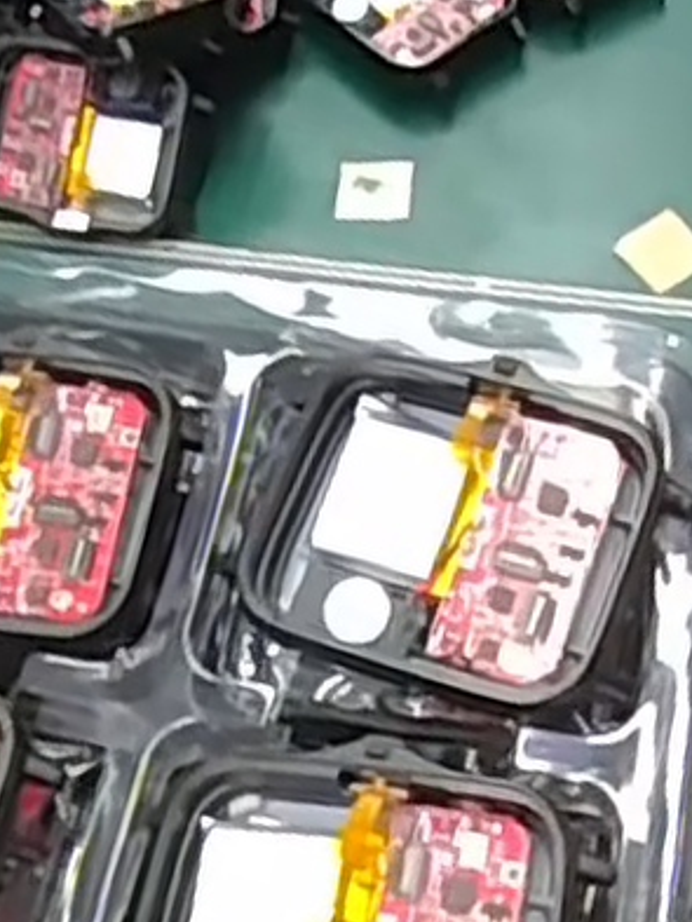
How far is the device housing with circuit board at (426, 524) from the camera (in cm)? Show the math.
Opposite edges: (291, 486), (619, 602)
Real size ≈ 3.9 cm
Size in the image = √((619 - 291)² + (602 - 486)²) = 348 px
Focal length ≈ 1540 px
Distance = focal length · real size / size in the image = 1540 · 3.9 / 348 = 17.3 cm
